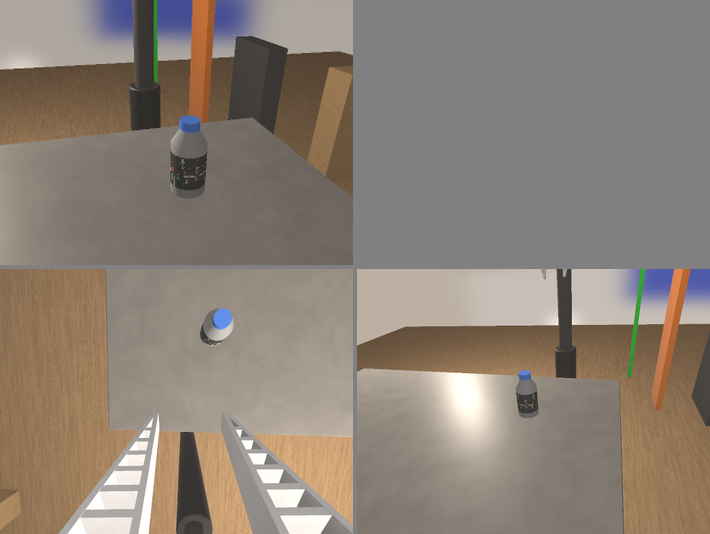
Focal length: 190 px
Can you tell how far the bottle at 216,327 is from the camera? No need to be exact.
about 33 cm
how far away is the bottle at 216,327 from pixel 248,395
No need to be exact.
about 19 cm
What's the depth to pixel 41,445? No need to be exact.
about 146 cm
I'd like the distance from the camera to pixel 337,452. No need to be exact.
about 139 cm
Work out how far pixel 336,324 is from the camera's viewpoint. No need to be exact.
about 42 cm
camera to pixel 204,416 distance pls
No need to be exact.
about 46 cm
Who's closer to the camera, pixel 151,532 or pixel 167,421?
pixel 167,421
